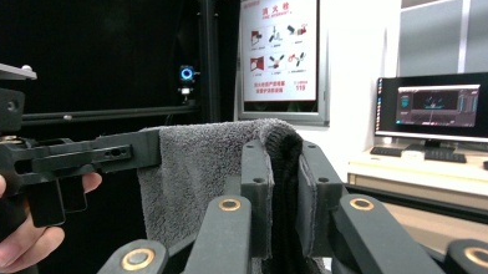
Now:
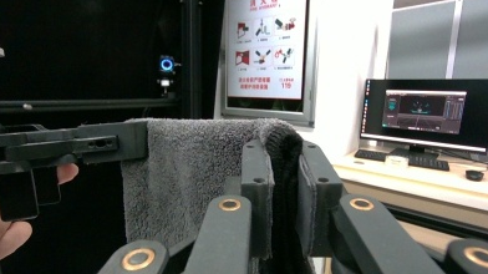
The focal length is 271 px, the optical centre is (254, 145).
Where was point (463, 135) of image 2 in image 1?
[479, 127]
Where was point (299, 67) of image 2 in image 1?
[312, 70]
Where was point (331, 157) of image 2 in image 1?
[348, 154]
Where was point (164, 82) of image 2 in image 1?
[185, 90]
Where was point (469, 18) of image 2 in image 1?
[478, 12]
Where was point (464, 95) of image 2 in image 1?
[477, 88]
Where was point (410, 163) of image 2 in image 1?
[426, 157]
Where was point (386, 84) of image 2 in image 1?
[398, 81]
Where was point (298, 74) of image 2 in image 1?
[311, 76]
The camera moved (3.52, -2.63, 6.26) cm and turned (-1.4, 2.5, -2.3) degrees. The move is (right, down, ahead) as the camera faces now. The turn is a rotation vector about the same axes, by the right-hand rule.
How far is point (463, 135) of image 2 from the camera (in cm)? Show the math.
Same point in image 1: (479, 127)
Lens distortion: small
Corrected for the turn = (479, 127) rotated by (1.4, -2.5, 2.3) degrees = (461, 130)
Disparity in y = 130 - 135 = -5 px, too small to triangulate
Depth by eye ~ 131.2 cm
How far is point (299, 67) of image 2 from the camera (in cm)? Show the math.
Same point in image 1: (312, 70)
Lens distortion: small
Corrected for the turn = (312, 70) rotated by (1.4, -2.5, 2.3) degrees = (303, 66)
Disparity in x = 303 - 299 = 4 px, too small to triangulate
Depth by eye ~ 134.0 cm
